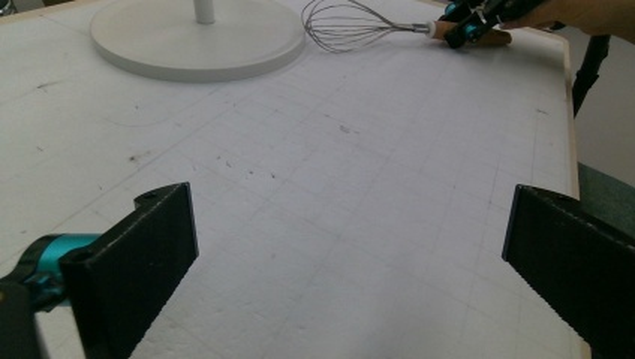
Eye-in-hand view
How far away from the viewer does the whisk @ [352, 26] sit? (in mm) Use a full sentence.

The whisk @ [352, 26] lies at roughly 422 millimetres from the camera.

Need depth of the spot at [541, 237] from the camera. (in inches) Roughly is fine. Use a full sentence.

The distance between the lens and the spot at [541, 237] is 3 inches.

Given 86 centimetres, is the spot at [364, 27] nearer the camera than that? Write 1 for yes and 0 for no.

1

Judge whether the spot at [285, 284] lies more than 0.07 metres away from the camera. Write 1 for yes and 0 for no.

1

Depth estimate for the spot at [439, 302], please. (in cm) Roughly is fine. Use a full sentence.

The spot at [439, 302] is at a depth of 16 centimetres.

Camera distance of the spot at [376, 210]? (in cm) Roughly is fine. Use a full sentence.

The spot at [376, 210] has a depth from the camera of 20 centimetres.

